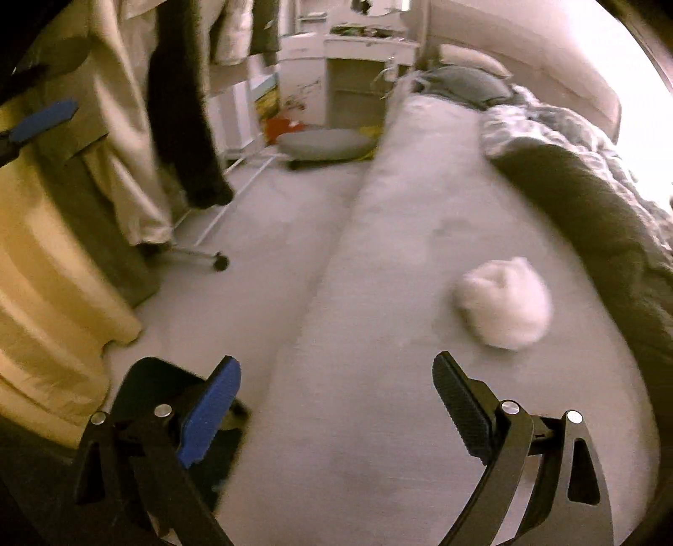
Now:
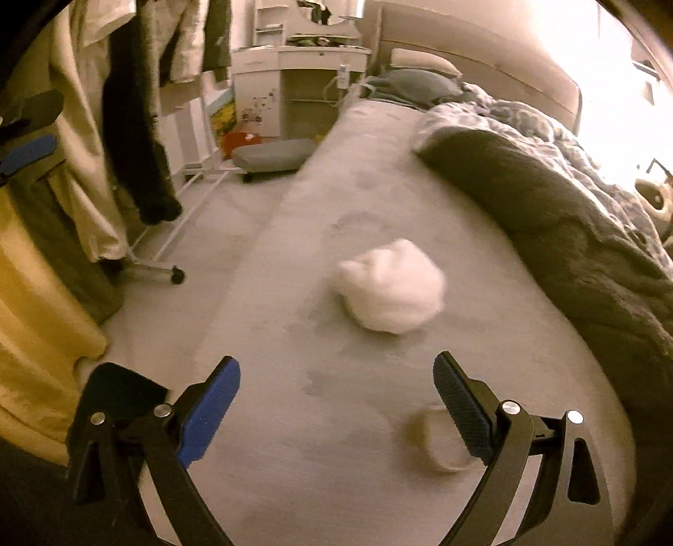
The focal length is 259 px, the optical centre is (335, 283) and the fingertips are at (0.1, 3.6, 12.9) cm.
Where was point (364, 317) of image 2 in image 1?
[487, 333]
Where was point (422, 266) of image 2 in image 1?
[538, 285]
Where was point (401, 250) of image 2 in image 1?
[522, 270]
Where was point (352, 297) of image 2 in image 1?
[478, 314]
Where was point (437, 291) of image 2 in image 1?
[547, 310]
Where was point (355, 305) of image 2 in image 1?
[479, 320]
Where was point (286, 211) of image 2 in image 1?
[378, 209]
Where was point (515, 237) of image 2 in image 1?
[585, 255]
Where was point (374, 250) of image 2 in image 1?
[494, 267]
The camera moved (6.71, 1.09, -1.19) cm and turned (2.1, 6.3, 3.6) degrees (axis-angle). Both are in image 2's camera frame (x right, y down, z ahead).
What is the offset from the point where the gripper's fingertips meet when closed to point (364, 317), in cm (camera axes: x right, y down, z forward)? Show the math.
Same point in image 1: (487, 333)
Lens distortion: too large to triangulate
Depth by eye ≈ 16.5 cm
Right of the camera = (x - centre x) × depth / focal length = (364 - 335) × 16.5 / 259 = 1.8 cm
Down from the camera = (y - centre y) × depth / focal length = (317 - 283) × 16.5 / 259 = 2.2 cm
From the fingertips = (right, down, depth) - fingertips = (1.8, 2.2, 16.5) - (0.1, 3.6, 12.9) = (1.7, -1.4, 3.6) cm
Between the fingers? no
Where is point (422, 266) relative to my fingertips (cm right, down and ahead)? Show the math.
Same point in image 1: (538, 285)
Lens distortion: too large to triangulate
Depth by eye ≈ 17.0 cm
Right of the camera ≈ 5.9 cm
Down from the camera ≈ -1.2 cm
From the fingertips = (right, down, depth) - fingertips = (5.9, -1.2, 17.0) - (0.1, 3.6, 12.9) = (5.8, -4.8, 4.1) cm
Between the fingers? no
